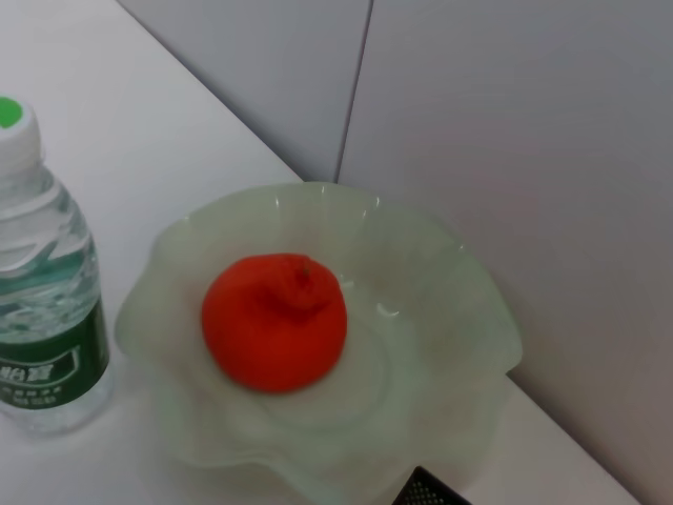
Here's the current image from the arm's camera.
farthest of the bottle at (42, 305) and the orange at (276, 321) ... orange
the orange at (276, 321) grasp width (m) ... 0.08
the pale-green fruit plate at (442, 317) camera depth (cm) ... 40
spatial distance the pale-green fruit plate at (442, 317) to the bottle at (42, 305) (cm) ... 23
